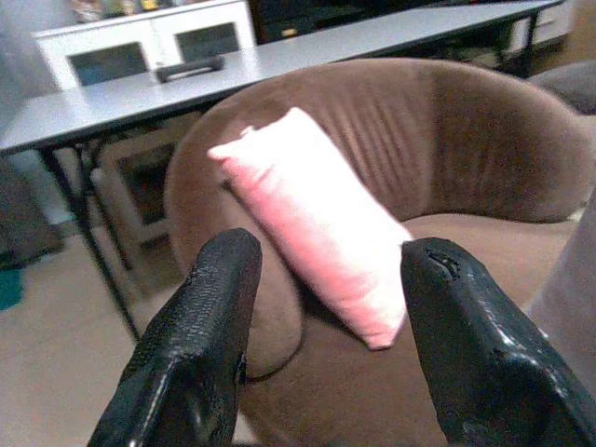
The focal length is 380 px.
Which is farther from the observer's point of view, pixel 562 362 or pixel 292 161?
pixel 292 161

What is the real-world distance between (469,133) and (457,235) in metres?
0.223

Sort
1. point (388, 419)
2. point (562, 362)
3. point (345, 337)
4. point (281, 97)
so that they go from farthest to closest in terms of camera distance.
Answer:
1. point (281, 97)
2. point (345, 337)
3. point (388, 419)
4. point (562, 362)

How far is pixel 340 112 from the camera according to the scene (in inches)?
32.35

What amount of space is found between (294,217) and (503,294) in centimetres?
48.8

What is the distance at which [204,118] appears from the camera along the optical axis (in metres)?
0.741

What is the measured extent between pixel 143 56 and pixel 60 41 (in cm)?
24.9

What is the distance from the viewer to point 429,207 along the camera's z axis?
89.7 cm

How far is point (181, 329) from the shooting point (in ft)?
0.203

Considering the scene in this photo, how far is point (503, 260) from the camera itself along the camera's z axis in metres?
0.699

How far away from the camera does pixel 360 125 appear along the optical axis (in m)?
0.830

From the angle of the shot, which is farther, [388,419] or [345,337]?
[345,337]

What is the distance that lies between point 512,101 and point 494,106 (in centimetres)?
3.6

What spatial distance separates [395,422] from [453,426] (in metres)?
0.497

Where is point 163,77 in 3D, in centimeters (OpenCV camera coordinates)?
(-38.5, -41.2, 106.6)

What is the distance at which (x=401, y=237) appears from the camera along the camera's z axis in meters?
0.675

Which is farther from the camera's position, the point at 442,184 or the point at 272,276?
the point at 442,184

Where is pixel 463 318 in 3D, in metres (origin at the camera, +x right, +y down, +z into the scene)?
(0.029, 0.017, 0.067)

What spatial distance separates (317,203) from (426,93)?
458 millimetres

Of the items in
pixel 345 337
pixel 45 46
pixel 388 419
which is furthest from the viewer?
pixel 45 46

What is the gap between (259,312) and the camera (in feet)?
1.775

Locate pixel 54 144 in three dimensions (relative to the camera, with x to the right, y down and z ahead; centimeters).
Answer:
(-49.1, -15.9, 75.8)

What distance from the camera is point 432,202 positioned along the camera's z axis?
35.11 inches
